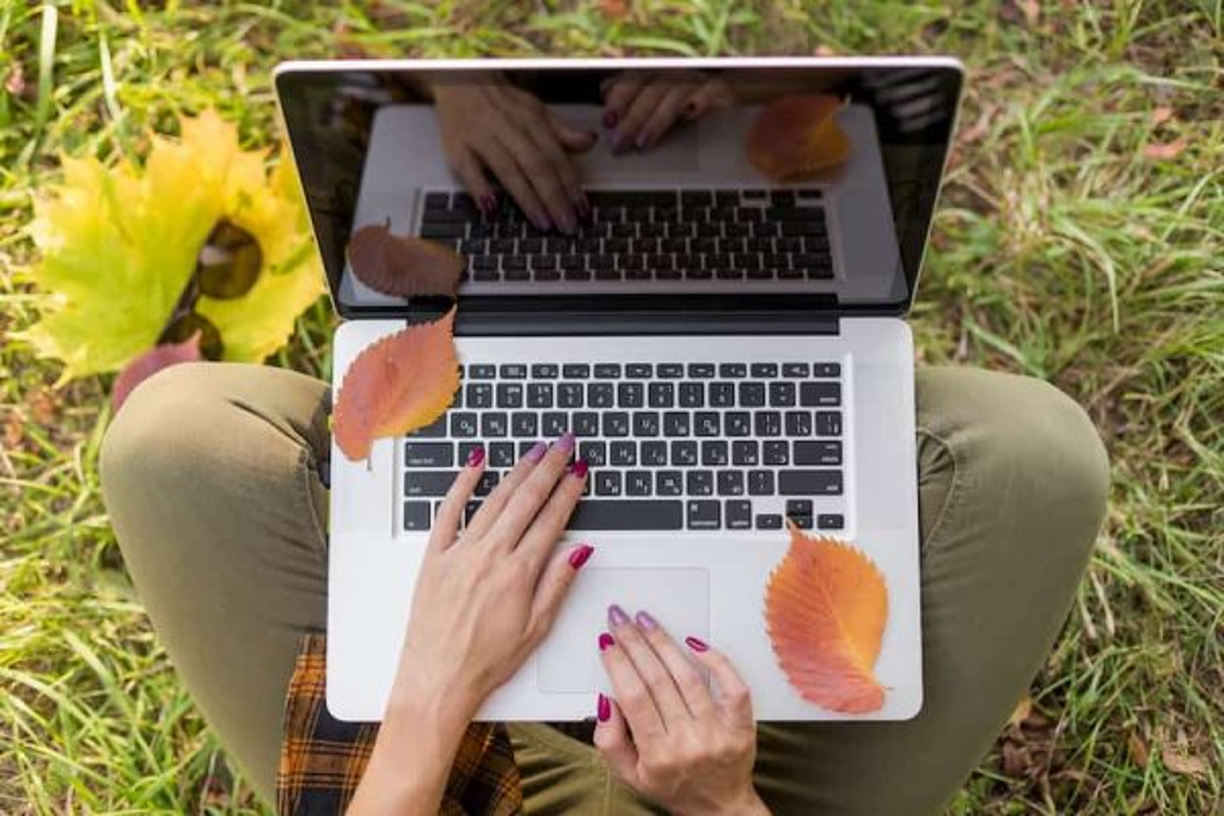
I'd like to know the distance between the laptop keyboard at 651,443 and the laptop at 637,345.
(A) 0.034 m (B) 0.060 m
B
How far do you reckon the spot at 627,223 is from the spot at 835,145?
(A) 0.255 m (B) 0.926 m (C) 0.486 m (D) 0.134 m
D
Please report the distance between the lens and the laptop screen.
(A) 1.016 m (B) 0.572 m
A
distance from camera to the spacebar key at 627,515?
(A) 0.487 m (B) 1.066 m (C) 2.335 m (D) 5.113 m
B
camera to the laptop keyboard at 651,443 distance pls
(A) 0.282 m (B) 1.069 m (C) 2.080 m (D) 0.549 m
B
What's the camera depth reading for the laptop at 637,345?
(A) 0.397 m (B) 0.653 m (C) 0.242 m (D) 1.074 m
D
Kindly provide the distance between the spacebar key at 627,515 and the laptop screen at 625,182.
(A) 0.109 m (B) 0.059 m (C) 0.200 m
C
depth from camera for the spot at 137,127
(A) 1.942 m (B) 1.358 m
B
